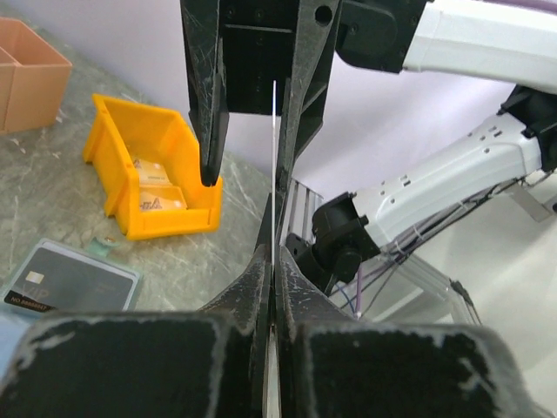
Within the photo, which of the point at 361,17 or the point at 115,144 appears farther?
the point at 115,144

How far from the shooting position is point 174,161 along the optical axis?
0.483m

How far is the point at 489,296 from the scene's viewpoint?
3.325 ft

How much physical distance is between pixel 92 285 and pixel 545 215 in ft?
2.678

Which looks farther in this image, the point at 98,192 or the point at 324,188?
the point at 324,188

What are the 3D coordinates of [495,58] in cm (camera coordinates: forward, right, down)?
(28.2, 18.3, -12.8)

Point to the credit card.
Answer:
(275,166)

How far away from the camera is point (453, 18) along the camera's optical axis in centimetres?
25.7

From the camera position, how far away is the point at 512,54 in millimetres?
281

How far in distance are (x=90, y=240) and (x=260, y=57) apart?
10.86 inches

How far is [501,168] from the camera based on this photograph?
0.355 meters

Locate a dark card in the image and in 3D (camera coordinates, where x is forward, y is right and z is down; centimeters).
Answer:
(70, 279), at (29.6, -18.1, 6.0)

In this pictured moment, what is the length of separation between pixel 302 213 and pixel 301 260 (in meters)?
0.197

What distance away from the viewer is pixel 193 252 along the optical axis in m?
0.430

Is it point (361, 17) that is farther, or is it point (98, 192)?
point (98, 192)

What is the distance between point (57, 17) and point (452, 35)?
67.2 centimetres

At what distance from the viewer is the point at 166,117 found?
0.471m

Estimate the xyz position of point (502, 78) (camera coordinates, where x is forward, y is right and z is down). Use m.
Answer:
(0.296, 0.198, -0.116)

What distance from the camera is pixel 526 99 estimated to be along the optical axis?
353mm
